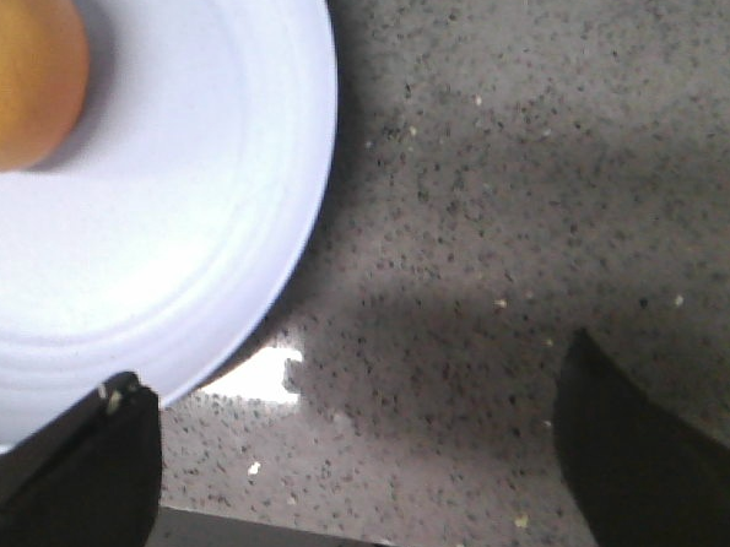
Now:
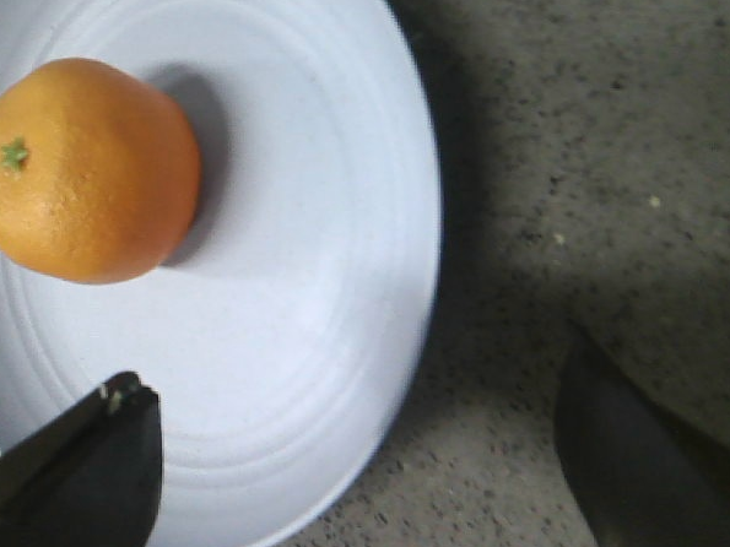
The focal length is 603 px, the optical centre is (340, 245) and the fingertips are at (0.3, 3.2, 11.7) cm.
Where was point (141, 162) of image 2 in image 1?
[48, 37]
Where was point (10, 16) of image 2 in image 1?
out of view
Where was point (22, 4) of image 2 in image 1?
out of view
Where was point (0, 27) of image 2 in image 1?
out of view
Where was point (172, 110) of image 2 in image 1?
[70, 5]
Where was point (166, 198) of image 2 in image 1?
[66, 79]
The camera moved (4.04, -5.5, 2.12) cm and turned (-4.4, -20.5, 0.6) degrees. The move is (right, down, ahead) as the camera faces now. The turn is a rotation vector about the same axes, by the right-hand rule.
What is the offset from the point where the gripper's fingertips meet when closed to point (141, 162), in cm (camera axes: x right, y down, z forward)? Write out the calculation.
Match in image 1: (48, 37)
Lens distortion: small
Corrected for the turn = (48, 37) rotated by (4.4, 20.5, -0.6) degrees = (277, 9)
Parallax in y = 9 - 162 = -153 px
Pixels from centre = 9 - 245 = -236 px
Depth = (focal length * move down - pixels from centre * move ahead) / parallax = (603 * (-5.5) - (-236) * 2.12) / (-153) = (-3316.5 - (-500.32)) / (-153) = -2816.18 / (-153) = 18.4 cm
Right of the camera = (x - centre x) * depth / focal length = (141 - 340) * 18.4 / 603 = -6.1 cm
Down from the camera = (y - centre y) * depth / focal length = (162 - 245) * 18.4 / 603 = -2.5 cm
Offset = (right, down, depth) - fingertips = (-6.1, -2.5, 18.4) - (0.3, 3.2, 11.7) = (-6.4, -5.7, 6.7) cm
Between the fingers? no
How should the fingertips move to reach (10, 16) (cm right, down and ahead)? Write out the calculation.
Match in image 1: out of view, so can't triangulate
Estimated depth ~ 24.3 cm
Right of the camera ~ -13.2 cm
Down from the camera ~ -9.1 cm
Offset = (right, down, depth) - fingertips = (-13.2, -9.1, 24.3) - (0.3, 3.2, 11.7) = (-13.5, -12.3, 12.6) cm
Between the fingers? no
